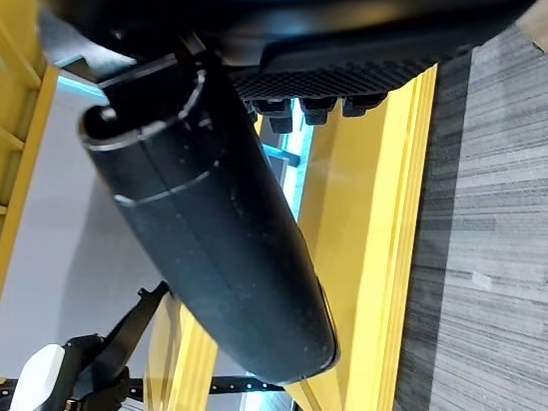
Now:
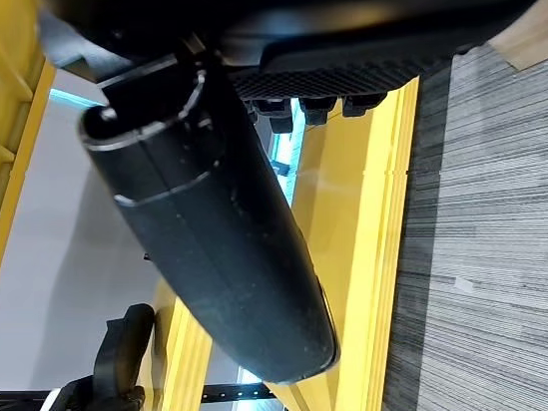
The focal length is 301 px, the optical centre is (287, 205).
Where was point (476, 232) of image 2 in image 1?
[496, 225]
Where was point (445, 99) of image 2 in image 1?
[465, 84]
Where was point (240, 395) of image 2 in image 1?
[249, 387]
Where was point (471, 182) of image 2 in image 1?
[492, 172]
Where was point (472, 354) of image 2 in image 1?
[489, 352]
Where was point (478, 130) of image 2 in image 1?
[500, 117]
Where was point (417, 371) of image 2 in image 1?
[430, 368]
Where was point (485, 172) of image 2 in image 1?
[507, 161]
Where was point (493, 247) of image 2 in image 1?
[514, 241]
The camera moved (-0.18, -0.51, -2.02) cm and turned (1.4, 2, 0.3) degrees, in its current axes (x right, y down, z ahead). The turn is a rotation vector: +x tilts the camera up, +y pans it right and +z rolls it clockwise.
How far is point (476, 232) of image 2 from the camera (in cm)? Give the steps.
Same point in image 1: (496, 225)
Lens distortion: small
With the camera's turn undone = (496, 225) rotated by (-1.4, -2, -0.3) degrees = (481, 231)
Parallax in x = 481 - 476 = 5 px, too small to triangulate
Depth by eye ≈ 70.3 cm
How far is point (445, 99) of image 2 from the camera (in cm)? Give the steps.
Same point in image 1: (465, 84)
Lens distortion: small
With the camera's turn undone = (465, 84) rotated by (-1.4, -2, -0.3) degrees = (449, 94)
Parallax in y = 94 - 99 = -5 px, too small to triangulate
Depth by eye ≈ 87.5 cm
